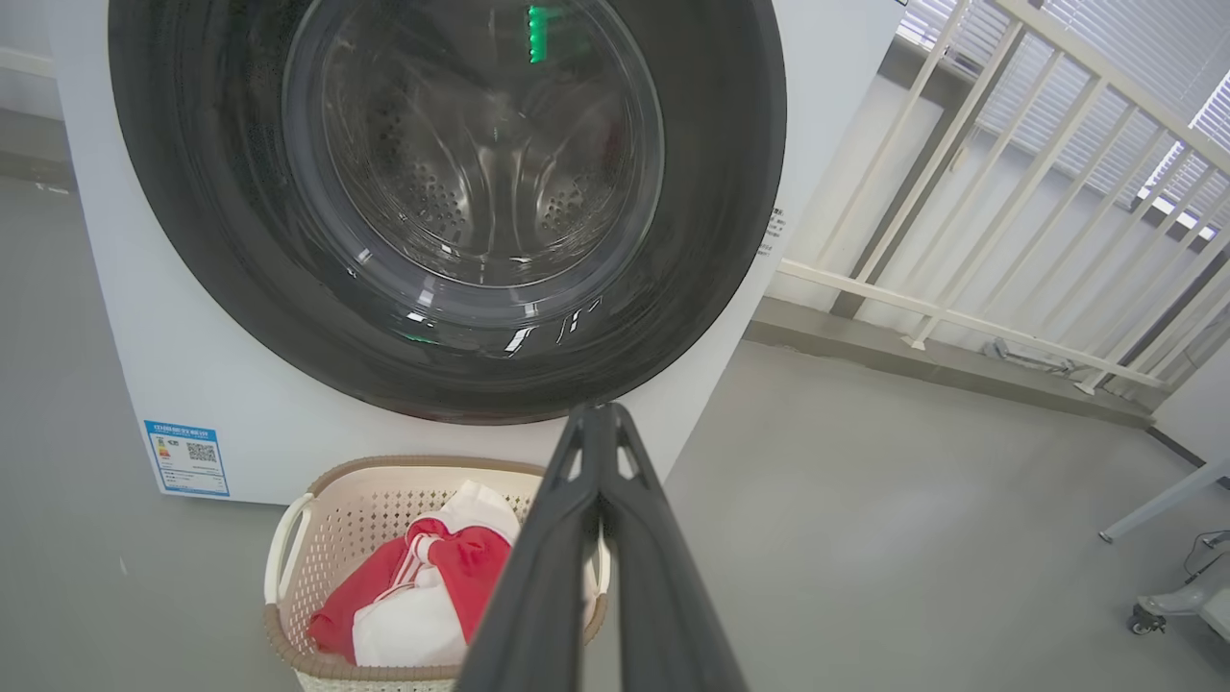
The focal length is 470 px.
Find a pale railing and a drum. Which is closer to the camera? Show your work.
Pale railing: at (1017, 199), depth ≈ 157.6 cm
Drum: at (479, 184), depth ≈ 42.7 cm
Compare the depths: 42.7 < 157.6
Answer: drum
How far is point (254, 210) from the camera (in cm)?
35.3
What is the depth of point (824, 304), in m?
1.839
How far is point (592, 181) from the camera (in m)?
0.425
